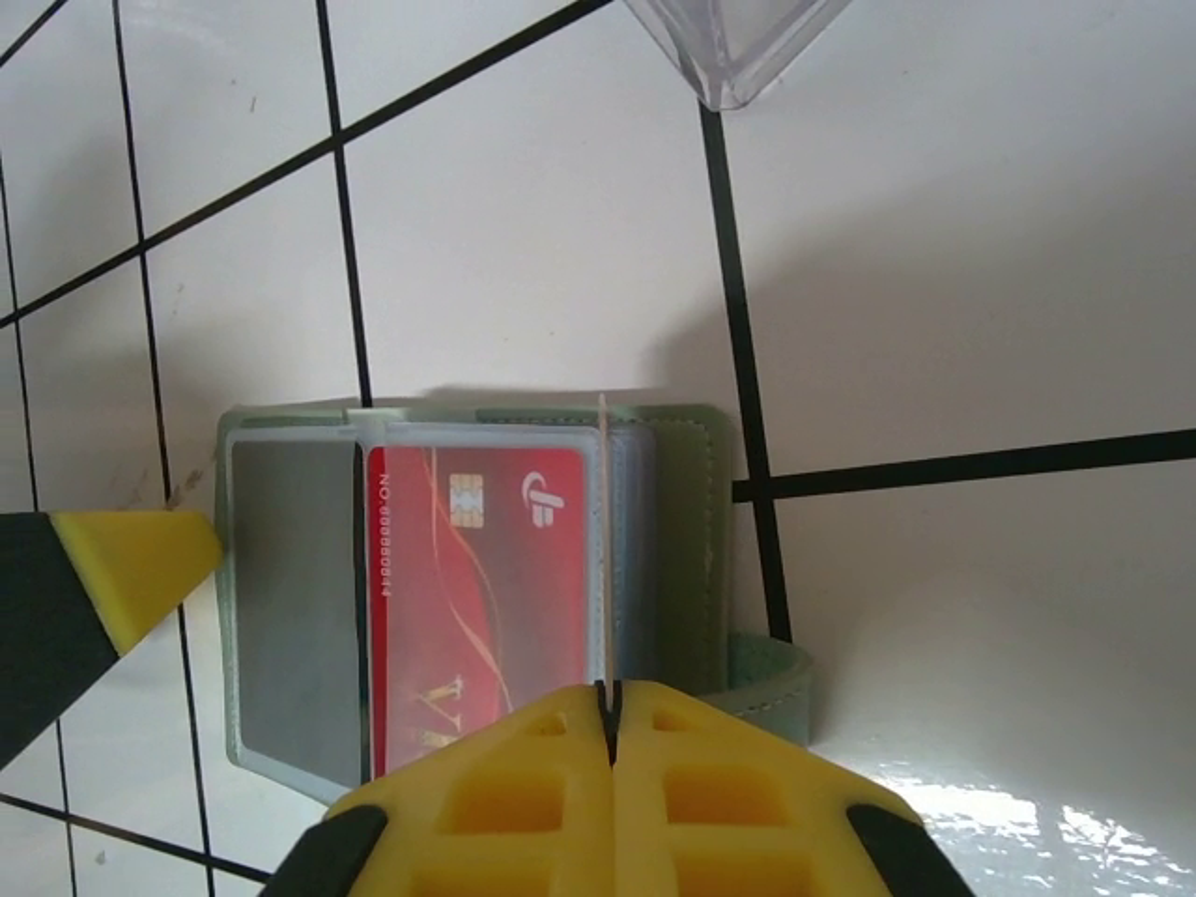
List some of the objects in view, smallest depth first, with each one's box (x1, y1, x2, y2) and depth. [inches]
1. green card holder: [221, 402, 811, 744]; 5.0 in
2. clear plastic container: [626, 0, 848, 110]; 5.2 in
3. red bank card: [366, 447, 589, 774]; 5.9 in

